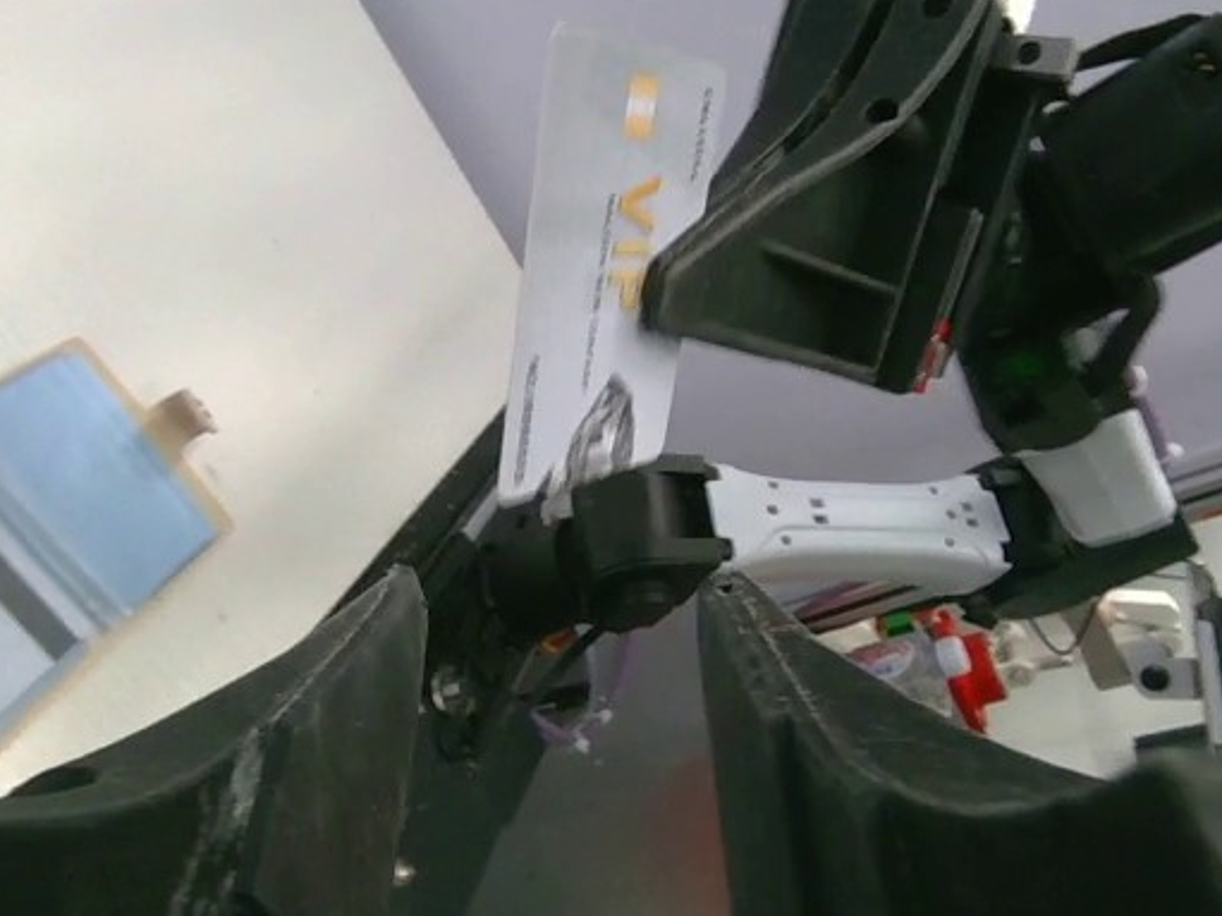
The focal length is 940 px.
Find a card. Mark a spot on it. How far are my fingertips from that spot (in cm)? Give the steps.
Where the fingertips would meet: pixel (566, 591), depth ~ 14.9 cm
Card: pixel (601, 269), depth ~ 18.3 cm
Ahead = object depth - fingertip depth = 18.3 - 14.9 = 3.4 cm
Right of the fingertips ~ 0.5 cm
Down from the fingertips ~ -5.8 cm
Total distance = sqrt(ahead**2 + right**2 + down**2) = sqrt(3.4**2 + 0.5**2 + (-5.8)**2) = 6.7 cm
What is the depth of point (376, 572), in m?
0.497
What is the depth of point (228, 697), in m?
0.093
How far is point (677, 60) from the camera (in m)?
0.180
